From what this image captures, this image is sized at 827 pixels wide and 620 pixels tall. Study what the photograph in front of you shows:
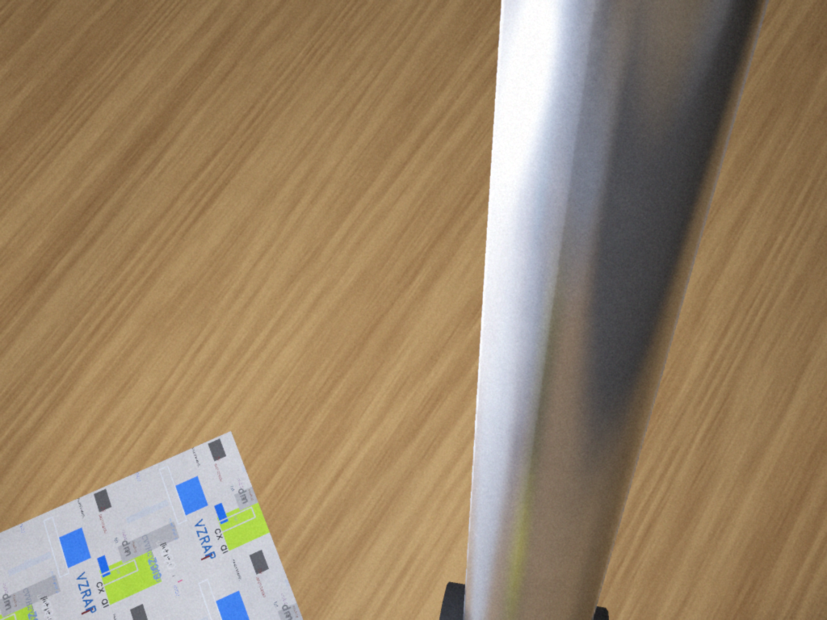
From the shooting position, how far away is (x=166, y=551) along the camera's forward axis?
23.88 inches

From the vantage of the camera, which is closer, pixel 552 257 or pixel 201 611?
pixel 552 257

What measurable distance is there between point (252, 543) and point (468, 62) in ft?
1.221

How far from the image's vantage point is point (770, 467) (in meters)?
0.602

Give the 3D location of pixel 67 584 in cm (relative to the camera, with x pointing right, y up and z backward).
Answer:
(-20.8, -16.5, -60.3)

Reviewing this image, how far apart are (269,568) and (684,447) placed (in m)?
0.261

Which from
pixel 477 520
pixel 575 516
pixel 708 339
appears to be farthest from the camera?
pixel 708 339

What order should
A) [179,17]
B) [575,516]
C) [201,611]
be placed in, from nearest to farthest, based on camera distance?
[575,516], [201,611], [179,17]

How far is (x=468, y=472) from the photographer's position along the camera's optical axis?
0.613 meters

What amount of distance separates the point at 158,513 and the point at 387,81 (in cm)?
34.1

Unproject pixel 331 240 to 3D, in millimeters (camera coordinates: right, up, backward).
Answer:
(-56, 47, -683)

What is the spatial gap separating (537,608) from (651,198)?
0.181m

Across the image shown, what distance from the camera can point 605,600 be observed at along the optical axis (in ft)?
1.899

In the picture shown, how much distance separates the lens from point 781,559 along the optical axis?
1.906 feet

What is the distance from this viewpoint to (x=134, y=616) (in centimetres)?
59.3

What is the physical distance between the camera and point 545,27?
17.8 cm

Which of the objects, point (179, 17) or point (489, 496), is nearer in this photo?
point (489, 496)

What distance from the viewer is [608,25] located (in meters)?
0.171

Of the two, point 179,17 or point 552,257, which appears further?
point 179,17

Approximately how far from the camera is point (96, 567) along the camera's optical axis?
60.6 centimetres

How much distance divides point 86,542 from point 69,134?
0.300m

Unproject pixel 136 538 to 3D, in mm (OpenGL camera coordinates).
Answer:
(-168, -139, -611)
